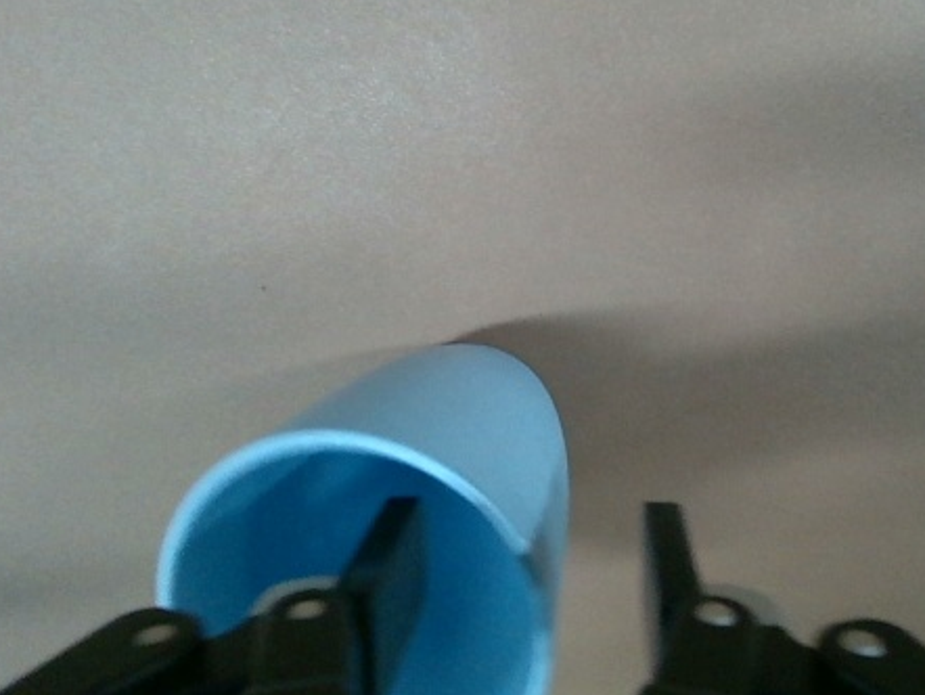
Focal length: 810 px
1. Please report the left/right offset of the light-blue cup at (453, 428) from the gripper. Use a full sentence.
The lateral shift required before the jaws line up with the light-blue cup at (453, 428) is 0.015 m left.
